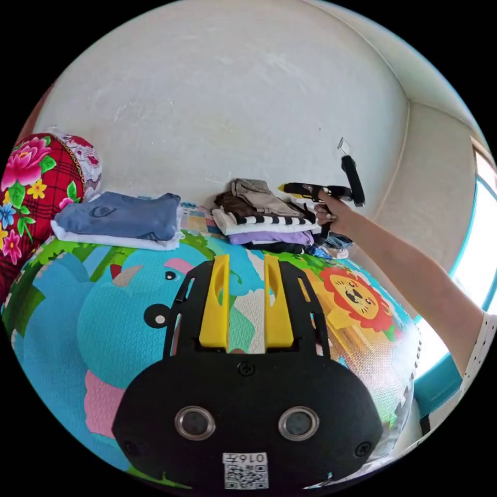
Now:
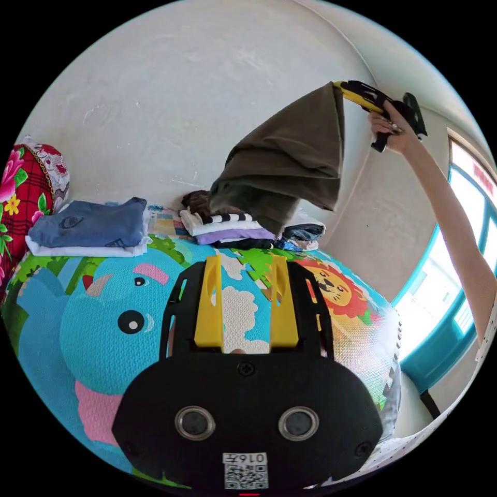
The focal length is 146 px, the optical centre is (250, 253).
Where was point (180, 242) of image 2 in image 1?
[212, 240]
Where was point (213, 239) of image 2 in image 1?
[246, 240]
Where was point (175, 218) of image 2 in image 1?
[207, 216]
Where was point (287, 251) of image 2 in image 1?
[317, 257]
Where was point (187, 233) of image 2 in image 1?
[219, 232]
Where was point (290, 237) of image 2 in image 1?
[322, 244]
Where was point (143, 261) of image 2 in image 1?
[174, 255]
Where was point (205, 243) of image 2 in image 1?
[238, 243]
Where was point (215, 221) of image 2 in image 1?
[248, 222]
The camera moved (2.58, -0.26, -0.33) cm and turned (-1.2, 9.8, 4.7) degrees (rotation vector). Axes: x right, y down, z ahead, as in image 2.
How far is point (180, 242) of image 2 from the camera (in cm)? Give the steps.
In image 1: (212, 240)
Lens distortion: too large to triangulate
Depth: about 49.8 cm
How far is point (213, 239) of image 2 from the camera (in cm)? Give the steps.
In image 1: (246, 240)
Lens distortion: small
Corrected for the turn = (246, 240) rotated by (1.2, -9.8, -4.7) degrees = (219, 238)
Shift in x = 219 - 213 = 6 px, too small to triangulate
Depth: about 54.6 cm
